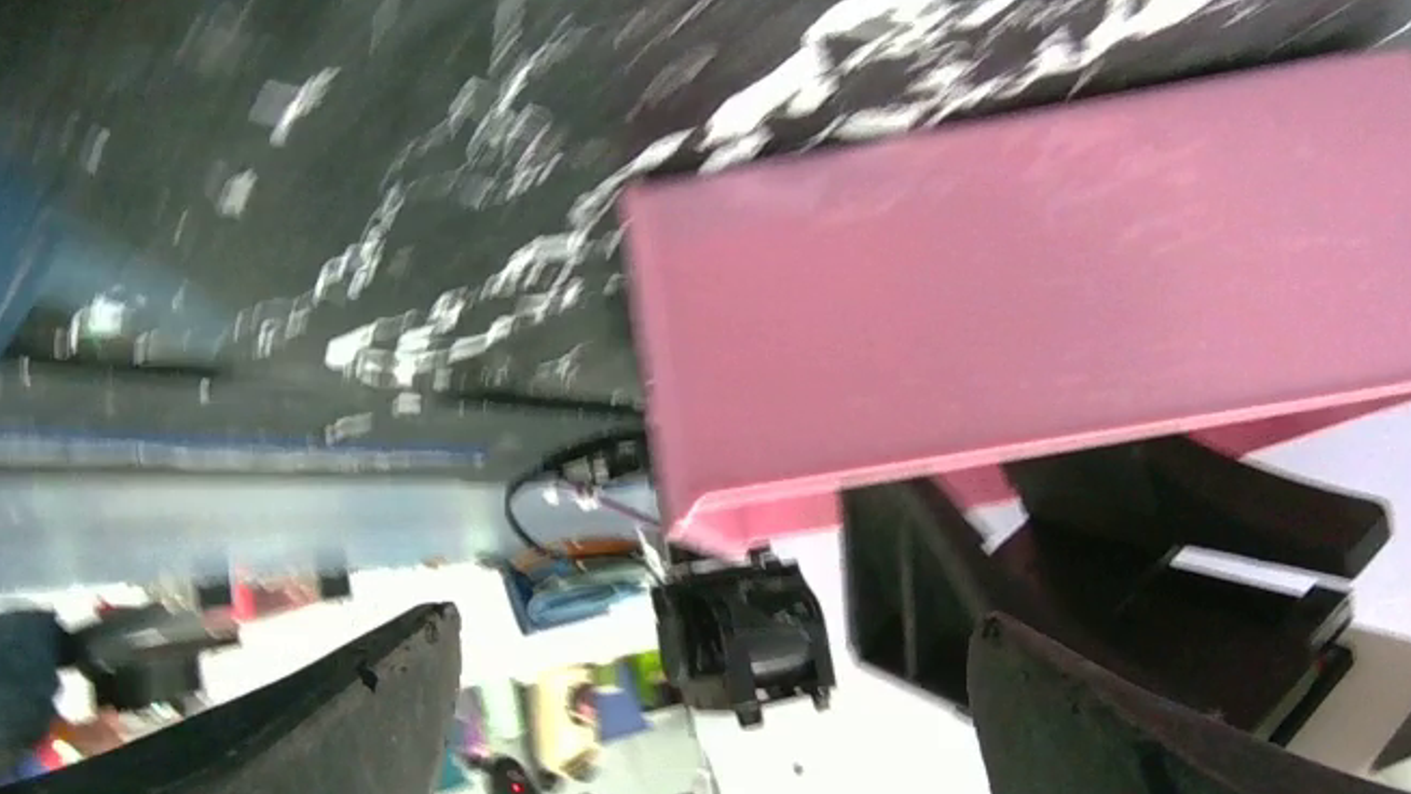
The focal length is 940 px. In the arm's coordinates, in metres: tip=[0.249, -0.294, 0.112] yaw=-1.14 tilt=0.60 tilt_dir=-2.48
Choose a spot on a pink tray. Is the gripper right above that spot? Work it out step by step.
Pink tray: at (952, 300)
Going straight down, the gripper lands at: (620, 65)
Error right in the picture ≈ 0.060 m
Error up in the picture ≈ -0.039 m
Picture right, in the arm's axes = (cos(yaw), sin(yaw)) = (cos(-1.14), sin(-1.14)) = (0.418, -0.909)
Picture up, in the arm's axes = (-sin(yaw), cos(yaw)) = (0.909, 0.418)
Move = error right × picture right + error up × picture up = 0.060 × (0.418, -0.909) + (-0.039) × (0.909, 0.418) = (-0.010, -0.071) m
Goal = tip + move = (0.249, -0.294) + (-0.010, -0.071) = (0.239, -0.365) m
Length of the move = √((-0.010)² + (-0.071)²) = 0.072 m
Lined up (within 0.02 m)? 0.072 ≥ 0.02, so no
